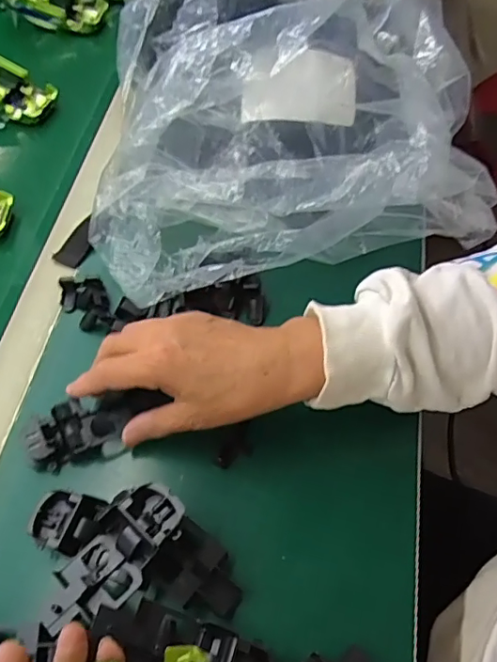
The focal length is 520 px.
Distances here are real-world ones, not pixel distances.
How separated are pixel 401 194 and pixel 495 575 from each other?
0.29 meters

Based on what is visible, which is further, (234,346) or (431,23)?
(431,23)

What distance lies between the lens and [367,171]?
0.42 m

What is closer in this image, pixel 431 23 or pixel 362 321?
pixel 362 321

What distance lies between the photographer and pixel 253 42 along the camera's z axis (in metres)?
0.41

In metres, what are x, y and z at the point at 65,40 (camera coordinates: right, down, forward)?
(-0.246, -0.380, 0.734)

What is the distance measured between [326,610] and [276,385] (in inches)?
5.75

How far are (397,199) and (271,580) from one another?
294 millimetres

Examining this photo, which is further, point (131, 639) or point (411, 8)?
point (411, 8)

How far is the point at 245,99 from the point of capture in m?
0.50

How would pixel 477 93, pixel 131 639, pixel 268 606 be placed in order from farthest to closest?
pixel 477 93 > pixel 268 606 > pixel 131 639

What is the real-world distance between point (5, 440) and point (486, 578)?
14.77 inches

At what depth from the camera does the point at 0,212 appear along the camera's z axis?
1.722 ft

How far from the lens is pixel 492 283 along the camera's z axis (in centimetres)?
32.6

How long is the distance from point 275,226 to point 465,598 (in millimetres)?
331

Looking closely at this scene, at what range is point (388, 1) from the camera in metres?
0.48

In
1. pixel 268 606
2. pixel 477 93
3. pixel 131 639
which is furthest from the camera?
pixel 477 93

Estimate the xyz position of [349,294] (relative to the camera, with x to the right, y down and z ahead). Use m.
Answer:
(0.098, -0.033, 0.537)

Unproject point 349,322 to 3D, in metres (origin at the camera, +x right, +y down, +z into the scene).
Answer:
(0.060, -0.004, 0.326)

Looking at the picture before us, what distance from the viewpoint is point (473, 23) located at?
1040 mm

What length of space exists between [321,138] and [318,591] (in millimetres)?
324

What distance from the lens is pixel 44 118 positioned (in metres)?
0.61

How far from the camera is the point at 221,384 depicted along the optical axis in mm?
321
